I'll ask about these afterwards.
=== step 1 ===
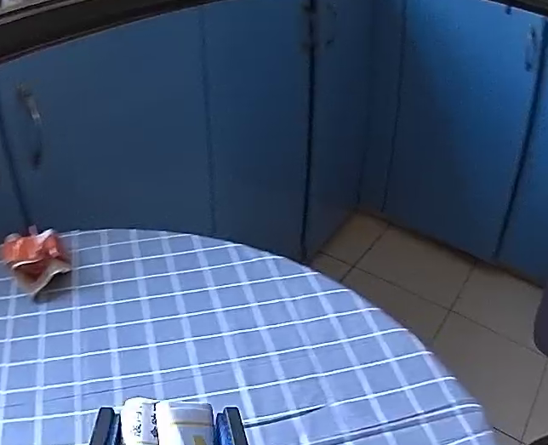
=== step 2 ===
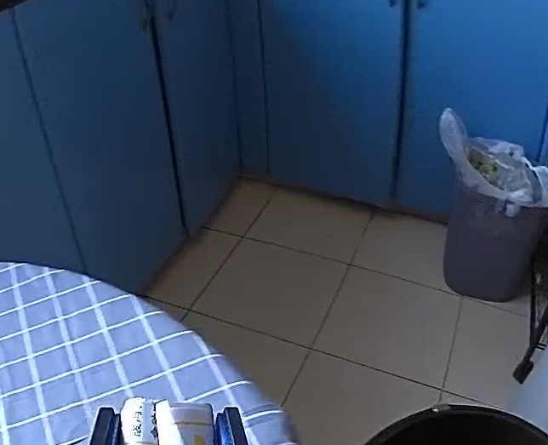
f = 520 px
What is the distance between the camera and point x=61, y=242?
Approx. 0.88 m
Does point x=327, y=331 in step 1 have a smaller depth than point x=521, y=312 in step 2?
Yes
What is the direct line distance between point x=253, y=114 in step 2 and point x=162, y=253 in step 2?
Approx. 0.49 m
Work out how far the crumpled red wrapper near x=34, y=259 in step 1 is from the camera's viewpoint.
Approx. 0.38 m
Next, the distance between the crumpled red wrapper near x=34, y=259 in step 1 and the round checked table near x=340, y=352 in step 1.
Approx. 0.24 m
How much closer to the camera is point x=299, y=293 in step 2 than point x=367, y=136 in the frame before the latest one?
0.29 m
